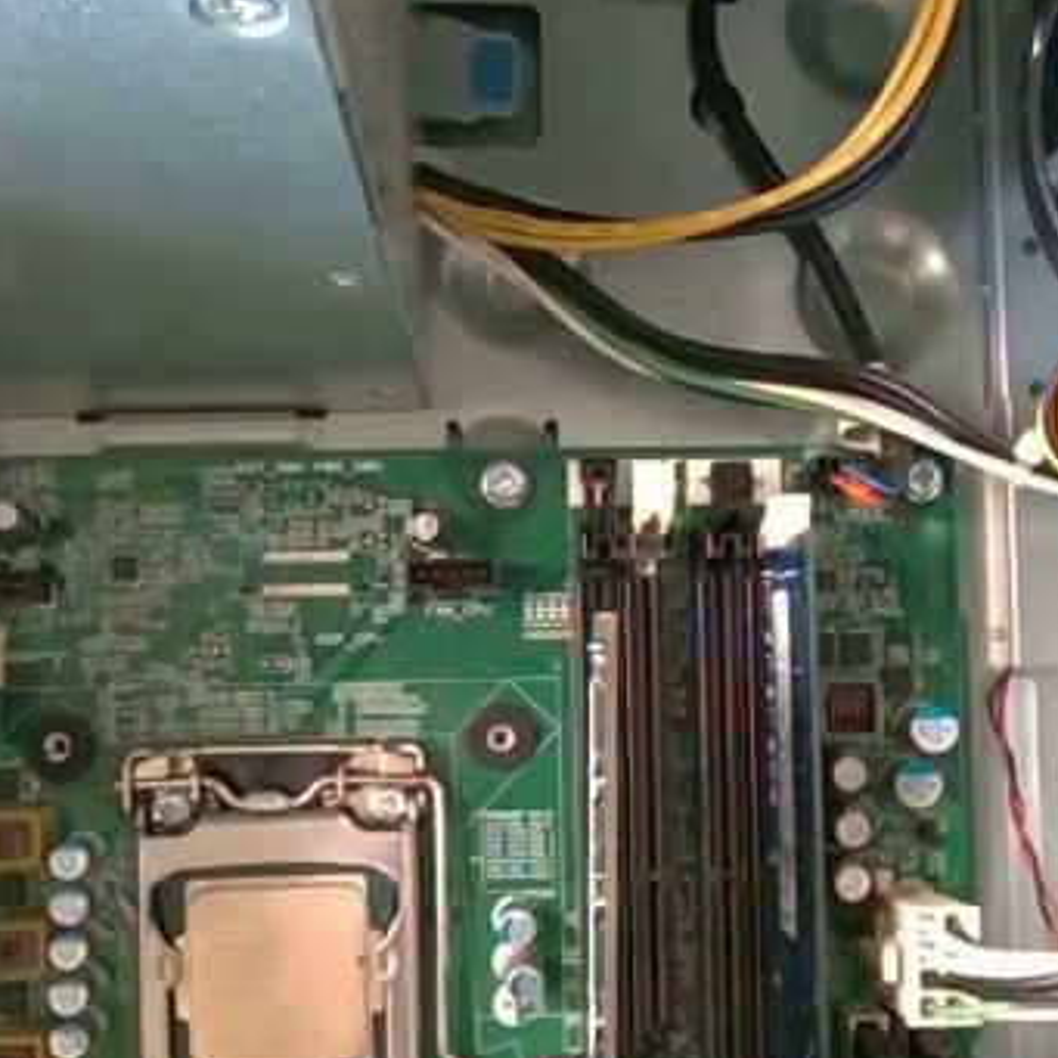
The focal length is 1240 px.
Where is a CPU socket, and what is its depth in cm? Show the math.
Position in the image: (277, 854)
Edges: (141, 960), (420, 960)
Size in the image = 420 - 141 = 279 px
Real size ≈ 4.6 cm
Depth = focal length * real size / size in the image = 1240 * 4.6 / 279 = 20.4 cm
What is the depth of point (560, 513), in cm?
21.3
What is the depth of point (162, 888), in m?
0.204
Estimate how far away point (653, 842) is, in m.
0.206
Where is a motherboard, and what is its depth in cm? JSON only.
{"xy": [107, 854], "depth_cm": 20.6}
